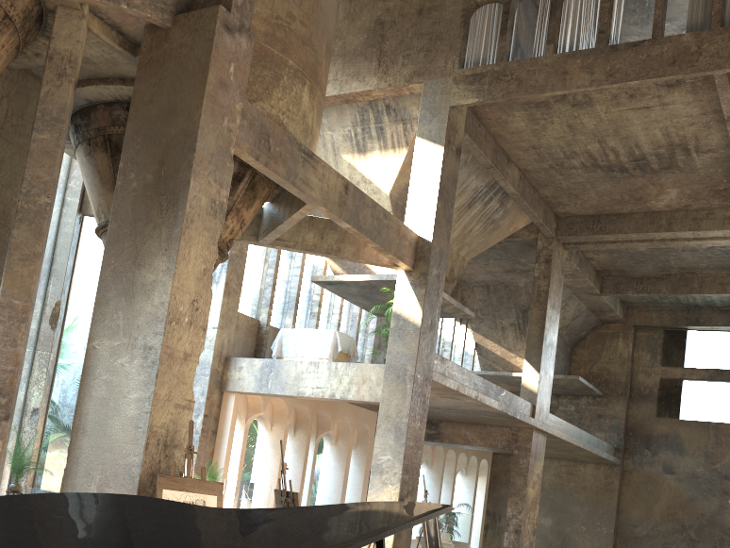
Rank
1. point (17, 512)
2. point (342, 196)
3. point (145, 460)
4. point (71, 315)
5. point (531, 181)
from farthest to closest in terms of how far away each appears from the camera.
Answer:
point (71, 315) → point (531, 181) → point (342, 196) → point (145, 460) → point (17, 512)

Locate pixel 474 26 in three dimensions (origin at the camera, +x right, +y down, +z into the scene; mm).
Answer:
(2030, -4552, 16335)

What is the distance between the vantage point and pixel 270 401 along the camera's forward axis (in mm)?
18484

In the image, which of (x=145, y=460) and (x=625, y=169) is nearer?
(x=145, y=460)

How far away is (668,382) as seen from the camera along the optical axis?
28507 millimetres

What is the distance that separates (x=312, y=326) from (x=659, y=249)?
10100 mm

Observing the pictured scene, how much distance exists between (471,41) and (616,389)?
16560mm

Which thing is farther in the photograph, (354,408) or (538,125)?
(354,408)

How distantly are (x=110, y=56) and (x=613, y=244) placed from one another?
49.0 feet

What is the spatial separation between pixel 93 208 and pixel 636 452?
72.2ft

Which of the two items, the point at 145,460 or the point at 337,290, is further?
the point at 337,290

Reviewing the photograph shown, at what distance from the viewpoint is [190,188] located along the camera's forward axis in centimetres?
862

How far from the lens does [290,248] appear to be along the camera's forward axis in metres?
14.7

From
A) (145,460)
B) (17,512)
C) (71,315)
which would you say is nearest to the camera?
(17,512)

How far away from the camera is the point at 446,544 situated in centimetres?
4610

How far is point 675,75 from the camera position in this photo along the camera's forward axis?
45.3 feet

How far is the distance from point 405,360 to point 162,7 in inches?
292

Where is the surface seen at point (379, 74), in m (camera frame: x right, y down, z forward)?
(0.27, -3.80, 16.71)

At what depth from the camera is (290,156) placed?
38.5ft

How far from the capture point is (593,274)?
84.1ft

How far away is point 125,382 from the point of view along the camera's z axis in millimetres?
8268

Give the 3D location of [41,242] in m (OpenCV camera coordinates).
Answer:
(-3.39, -0.33, 8.66)

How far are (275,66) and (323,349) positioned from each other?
6.61 metres
